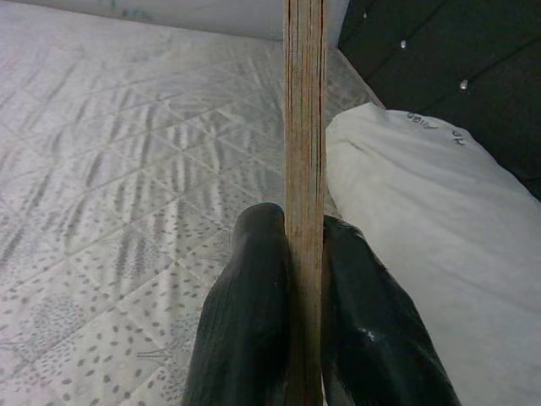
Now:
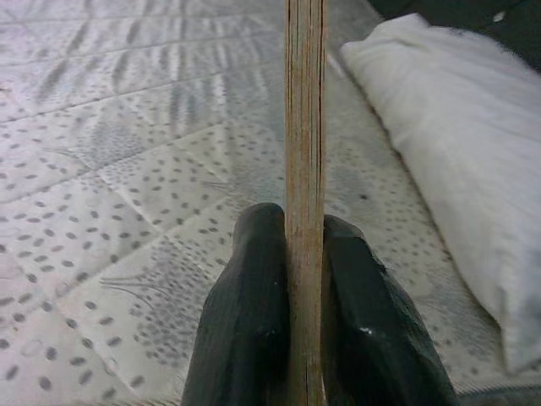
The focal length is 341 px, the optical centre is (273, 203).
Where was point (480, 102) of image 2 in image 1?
[420, 228]
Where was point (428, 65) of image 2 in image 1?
[374, 176]
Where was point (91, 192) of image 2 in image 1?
[21, 396]
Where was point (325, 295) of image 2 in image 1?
on the gripper
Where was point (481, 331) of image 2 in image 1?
out of view
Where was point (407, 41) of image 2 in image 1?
[359, 142]
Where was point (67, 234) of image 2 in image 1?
out of view
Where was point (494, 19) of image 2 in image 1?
[460, 88]
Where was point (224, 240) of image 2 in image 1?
out of view
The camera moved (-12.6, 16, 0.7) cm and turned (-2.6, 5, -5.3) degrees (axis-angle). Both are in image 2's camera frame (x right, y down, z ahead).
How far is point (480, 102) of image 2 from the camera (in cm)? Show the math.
Match in image 1: (420, 228)
Lens distortion: small
Without the rotation = (420, 228) rotated by (2.6, -5, 5.3) degrees = (383, 224)
Disparity in y = 224 - 102 = 122 px
Pixels from centre = 224 - 203 = 21 px
Depth = (focal length · move down - pixels from centre · move ahead) / disparity = (341 · 16 - 21 · 0.7) / 122 = (5456 - 14.7) / 122 = 5441.3 / 122 = 44.6 cm
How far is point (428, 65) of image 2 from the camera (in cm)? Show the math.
Match in image 1: (374, 176)
Lens distortion: small
Without the rotation = (374, 176) rotated by (2.6, -5, 5.3) degrees = (345, 169)
Disparity in y = 169 - 65 = 104 px
Pixels from centre = 169 - 203 = -34 px
Depth = (focal length · move down - pixels from centre · move ahead) / disparity = (341 · 16 - (-34) · 0.7) / 104 = (5456 - (-23.8)) / 104 = 5479.8 / 104 = 52.7 cm
